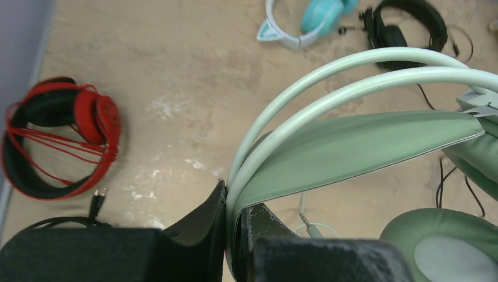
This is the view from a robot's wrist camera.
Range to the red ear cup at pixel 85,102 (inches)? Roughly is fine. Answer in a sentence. In camera coordinates, the red ear cup at pixel 85,102 has a depth of 14 in.
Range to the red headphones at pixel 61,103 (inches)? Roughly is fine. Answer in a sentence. In camera coordinates, the red headphones at pixel 61,103 has a depth of 14 in.
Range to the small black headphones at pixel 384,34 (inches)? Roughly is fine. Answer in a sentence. In camera coordinates, the small black headphones at pixel 384,34 has a depth of 19 in.
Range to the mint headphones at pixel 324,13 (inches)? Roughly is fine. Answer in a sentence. In camera coordinates, the mint headphones at pixel 324,13 has a depth of 18 in.
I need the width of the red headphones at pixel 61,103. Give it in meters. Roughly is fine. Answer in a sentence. The true width of the red headphones at pixel 61,103 is 0.16 m.
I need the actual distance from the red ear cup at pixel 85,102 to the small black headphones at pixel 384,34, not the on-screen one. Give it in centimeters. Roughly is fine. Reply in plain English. Straight-line distance, the red ear cup at pixel 85,102 to the small black headphones at pixel 384,34: 53 cm.
